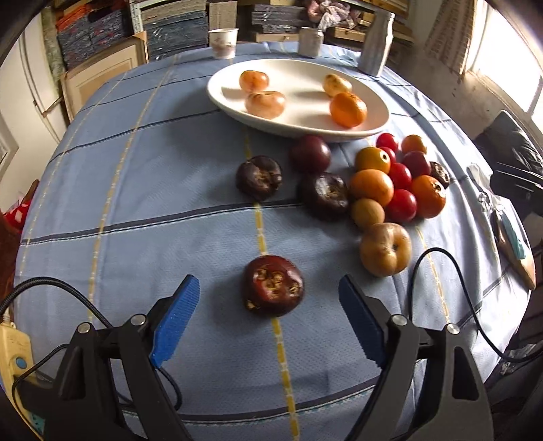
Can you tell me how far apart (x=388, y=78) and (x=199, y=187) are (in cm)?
59.0

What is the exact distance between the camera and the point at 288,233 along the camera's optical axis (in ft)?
0.542

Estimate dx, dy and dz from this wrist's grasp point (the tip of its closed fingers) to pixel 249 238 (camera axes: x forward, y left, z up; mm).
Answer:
(31, 14, 24)

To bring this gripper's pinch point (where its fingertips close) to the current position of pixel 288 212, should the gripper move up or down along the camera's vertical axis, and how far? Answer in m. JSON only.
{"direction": "up", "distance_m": 0.045}

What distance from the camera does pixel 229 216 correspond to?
0.170 meters

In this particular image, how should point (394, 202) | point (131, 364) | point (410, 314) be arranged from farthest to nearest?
point (394, 202) → point (410, 314) → point (131, 364)

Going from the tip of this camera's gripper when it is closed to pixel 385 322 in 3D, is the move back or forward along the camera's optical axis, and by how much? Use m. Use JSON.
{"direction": "back", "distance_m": 0.061}

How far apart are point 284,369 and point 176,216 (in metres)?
0.146

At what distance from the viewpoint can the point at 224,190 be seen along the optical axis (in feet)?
0.601

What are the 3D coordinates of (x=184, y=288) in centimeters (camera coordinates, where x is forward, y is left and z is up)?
(9.6, 4.2, -3.2)

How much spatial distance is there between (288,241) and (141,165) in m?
0.181

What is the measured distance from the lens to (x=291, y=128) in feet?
0.577

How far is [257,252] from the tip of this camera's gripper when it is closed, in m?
0.030

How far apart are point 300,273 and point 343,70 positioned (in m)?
0.507

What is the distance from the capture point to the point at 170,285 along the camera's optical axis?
0.455 feet

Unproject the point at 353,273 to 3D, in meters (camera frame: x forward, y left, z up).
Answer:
(0.150, -0.066, -0.039)

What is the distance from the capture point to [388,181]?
15.6 centimetres

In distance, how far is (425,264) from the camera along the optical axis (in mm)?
154

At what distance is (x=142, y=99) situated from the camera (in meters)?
0.283

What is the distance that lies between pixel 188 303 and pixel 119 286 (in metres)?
0.088

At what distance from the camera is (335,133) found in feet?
0.577

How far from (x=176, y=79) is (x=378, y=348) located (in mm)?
494

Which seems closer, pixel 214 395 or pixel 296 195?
pixel 214 395

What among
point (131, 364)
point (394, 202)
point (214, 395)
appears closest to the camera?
point (131, 364)

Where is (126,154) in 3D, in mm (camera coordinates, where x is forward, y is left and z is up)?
(207, 178, 88)

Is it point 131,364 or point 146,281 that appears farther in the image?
point 146,281
